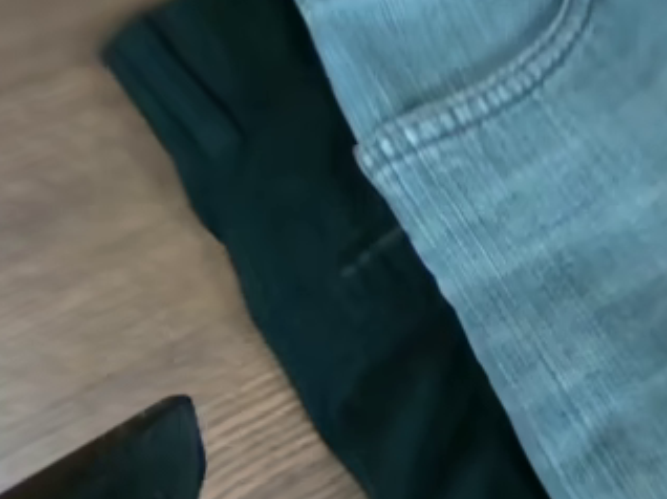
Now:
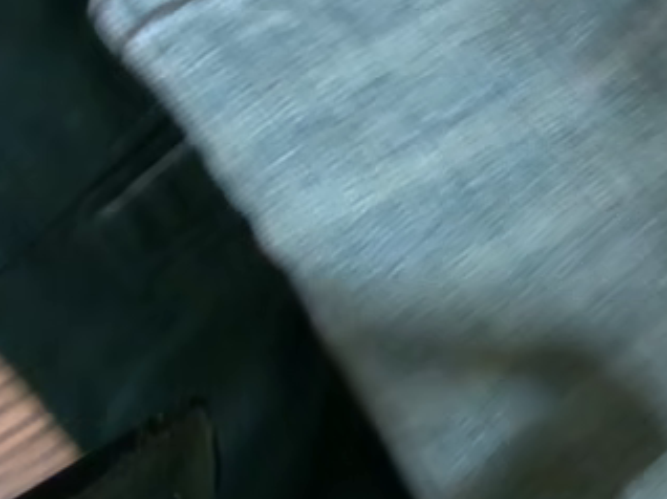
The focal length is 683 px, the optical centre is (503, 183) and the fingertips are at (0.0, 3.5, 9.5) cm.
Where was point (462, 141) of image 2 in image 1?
[563, 235]
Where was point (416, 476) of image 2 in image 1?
[530, 441]
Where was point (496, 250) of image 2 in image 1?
[582, 302]
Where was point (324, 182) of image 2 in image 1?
[479, 257]
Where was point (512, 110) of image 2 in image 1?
[594, 216]
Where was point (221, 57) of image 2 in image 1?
[423, 185]
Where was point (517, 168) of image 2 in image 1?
[596, 252]
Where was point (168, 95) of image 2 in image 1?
[393, 205]
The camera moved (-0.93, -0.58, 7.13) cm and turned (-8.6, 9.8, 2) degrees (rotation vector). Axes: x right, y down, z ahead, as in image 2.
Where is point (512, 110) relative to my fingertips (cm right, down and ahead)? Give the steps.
In image 1: (594, 216)
Lens distortion: small
Corrected for the turn = (594, 216) rotated by (8.6, -9.8, -2) degrees = (476, 112)
Shift in x = 476 - 512 = -36 px
Pixels from centre = 476 - 503 = -27 px
Depth = (focal length * move right - pixels from centre * move ahead) / shift = (683 * (-0.93) - (-27) * 7.13) / (-36) = (-635.19 - (-192.51)) / (-36) = -442.68 / (-36) = 12.3 cm
Right of the camera = (x - centre x) * depth / focal length = (512 - 503) * 12.3 / 683 = 0.2 cm
Down from the camera = (y - centre y) * depth / focal length = (110 - 183) * 12.3 / 683 = -1.3 cm
From the fingertips = (right, down, depth) - fingertips = (0.2, -1.3, 12.3) - (0.0, 3.5, 9.5) = (0.2, -4.8, 2.8) cm
Between the fingers? no
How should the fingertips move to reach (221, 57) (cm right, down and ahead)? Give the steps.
In image 1: (423, 185)
Lens distortion: small
Corrected for the turn = (423, 185) rotated by (8.6, -9.8, -2) degrees = (297, 85)
Shift in x = 297 - 221 = 76 px
Pixels from centre = 297 - 503 = -206 px
Depth = (focal length * move right - pixels from centre * move ahead) / shift = (683 * (-0.93) - (-206) * 7.13) / 76 = (-635.19 - (-1468.78)) / 76 = 833.59 / 76 = 11.0 cm
Right of the camera = (x - centre x) * depth / focal length = (221 - 503) * 11.0 / 683 = -4.5 cm
Down from the camera = (y - centre y) * depth / focal length = (57 - 183) * 11.0 / 683 = -2.0 cm
From the fingertips = (right, down, depth) - fingertips = (-4.5, -2.0, 11.0) - (0.0, 3.5, 9.5) = (-4.5, -5.5, 1.5) cm
Between the fingers? no
